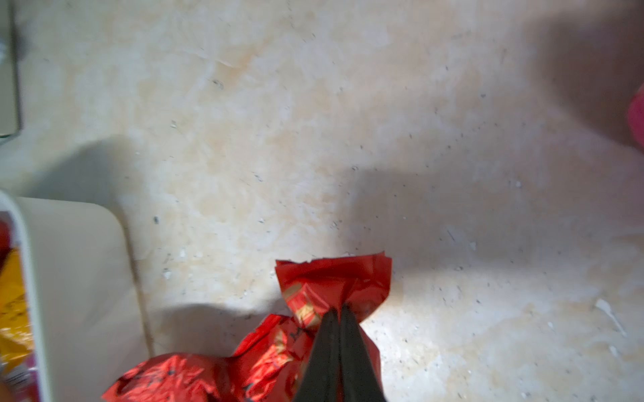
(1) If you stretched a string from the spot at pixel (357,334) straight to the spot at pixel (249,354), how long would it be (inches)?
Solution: 4.2
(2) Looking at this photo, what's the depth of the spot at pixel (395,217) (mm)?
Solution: 152
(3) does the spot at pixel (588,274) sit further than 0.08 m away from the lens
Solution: Yes.
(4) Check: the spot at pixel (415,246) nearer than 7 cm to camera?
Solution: No.
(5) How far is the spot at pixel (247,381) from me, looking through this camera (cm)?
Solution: 14.1
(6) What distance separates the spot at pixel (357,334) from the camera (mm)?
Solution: 78
